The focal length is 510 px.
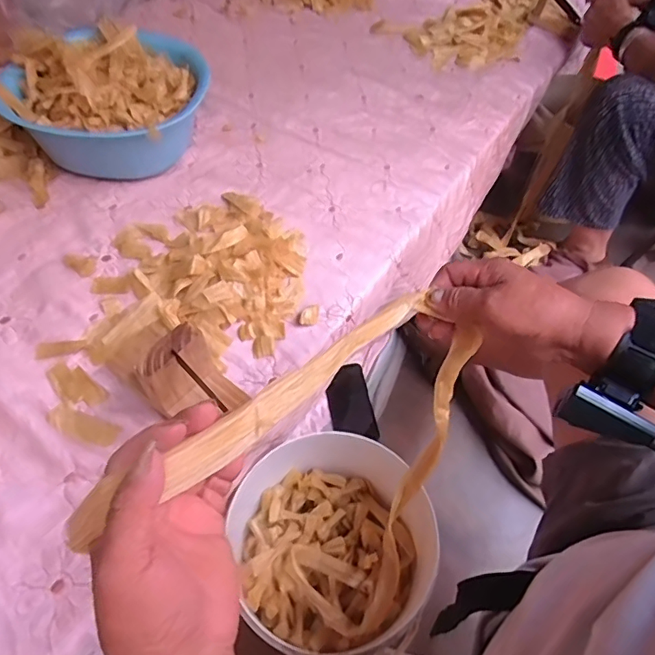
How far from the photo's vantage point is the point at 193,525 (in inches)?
12.38

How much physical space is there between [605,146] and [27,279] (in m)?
0.870

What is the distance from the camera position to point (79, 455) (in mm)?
503

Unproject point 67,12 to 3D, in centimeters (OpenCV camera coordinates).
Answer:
(-48.6, -59.0, 98.1)

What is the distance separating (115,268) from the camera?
0.647 metres

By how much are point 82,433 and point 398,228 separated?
47.1 cm

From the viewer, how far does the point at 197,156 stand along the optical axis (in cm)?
78.3

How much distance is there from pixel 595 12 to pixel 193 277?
3.051 feet

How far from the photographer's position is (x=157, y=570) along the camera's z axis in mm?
255

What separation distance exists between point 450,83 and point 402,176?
283 mm

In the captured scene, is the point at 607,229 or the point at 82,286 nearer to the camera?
the point at 82,286

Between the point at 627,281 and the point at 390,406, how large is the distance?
0.499m

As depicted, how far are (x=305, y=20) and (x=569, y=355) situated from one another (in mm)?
940

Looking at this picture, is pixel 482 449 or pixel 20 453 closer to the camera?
pixel 20 453

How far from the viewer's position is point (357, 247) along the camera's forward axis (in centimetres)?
69.4

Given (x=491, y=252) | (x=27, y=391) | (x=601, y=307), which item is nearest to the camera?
(x=601, y=307)

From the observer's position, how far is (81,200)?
0.714m

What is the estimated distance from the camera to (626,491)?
18.27 inches

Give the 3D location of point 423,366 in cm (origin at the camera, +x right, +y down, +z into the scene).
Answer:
(19.3, 7.9, 100.9)

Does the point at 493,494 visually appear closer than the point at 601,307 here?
No

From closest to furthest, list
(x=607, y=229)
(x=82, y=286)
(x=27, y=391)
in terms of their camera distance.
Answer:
(x=27, y=391) → (x=82, y=286) → (x=607, y=229)

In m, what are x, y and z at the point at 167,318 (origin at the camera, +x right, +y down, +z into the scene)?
(-0.180, -0.010, 0.583)

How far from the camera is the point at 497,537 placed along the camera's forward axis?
2.676ft
